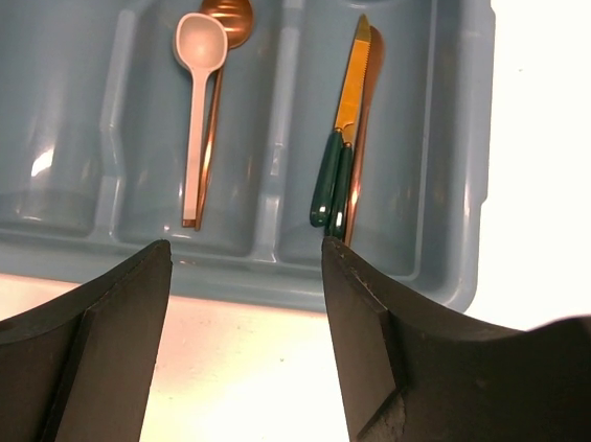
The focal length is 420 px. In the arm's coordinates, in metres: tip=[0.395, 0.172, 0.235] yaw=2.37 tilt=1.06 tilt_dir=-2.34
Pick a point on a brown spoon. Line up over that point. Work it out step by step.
Brown spoon: at (224, 3)
Spot straight below the gripper: (255, 260)
Offset right in the picture ≈ -0.025 m
Offset up in the picture ≈ 0.214 m
Picture right, in the arm's axes = (cos(yaw), sin(yaw)) = (cos(2.37), sin(2.37)) = (-0.717, 0.697)
Picture up, in the arm's axes = (-sin(yaw), cos(yaw)) = (-0.697, -0.717)
Move = offset right × picture right + offset up × picture up = -0.025 × (-0.717, 0.697) + 0.214 × (-0.697, -0.717) = (-0.131, -0.171) m
Goal = tip + move = (0.395, 0.172) + (-0.131, -0.171) = (0.264, 0.001) m
Length of the move = √((-0.131)² + (-0.171)²) = 0.215 m
Already lined up (within 0.02 m)? 0.215 ≥ 0.02, so no
